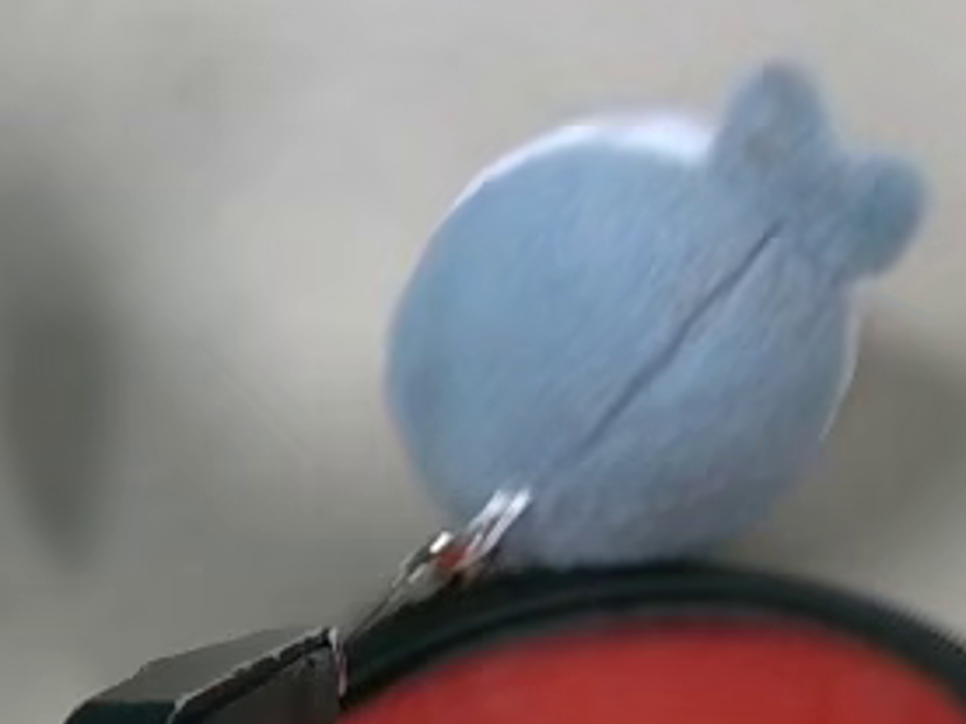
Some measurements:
For a two-finger grasp, how wide is the small pale blue-grey fluffy ball (meters)?
0.069 meters
Depth estimate for the small pale blue-grey fluffy ball, please. (Unit: meters)
0.208 meters
